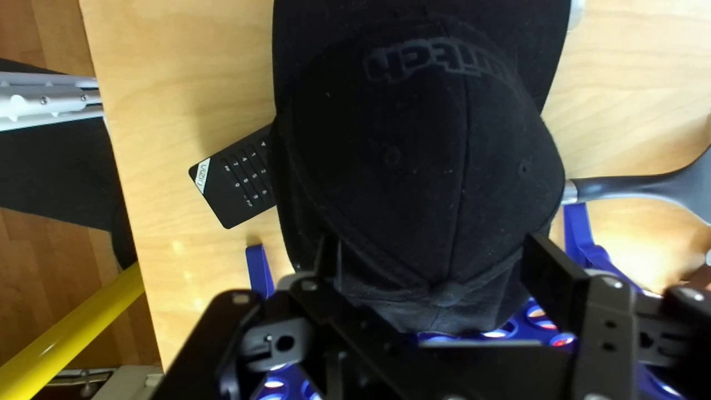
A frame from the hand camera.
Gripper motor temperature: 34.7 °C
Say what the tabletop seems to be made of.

Light-coloured wood

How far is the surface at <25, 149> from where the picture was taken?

It's about 108.6 centimetres away.

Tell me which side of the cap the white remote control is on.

The left side, but the remote is black

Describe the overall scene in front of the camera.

A black cap lies on a light wooden table, with black gripper fingers reaching in from the bottom of the view. A black remote is partly under the cap on the left, a dark grey utensil sticks out on the right, and a blue item with holes sits below the cap. A wooden floor and a yellow bar are visible at the left.

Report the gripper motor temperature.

The gripper motor temperature is 34.7 °C.

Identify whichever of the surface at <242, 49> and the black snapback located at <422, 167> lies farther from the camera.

The surface at <242, 49> is farther.

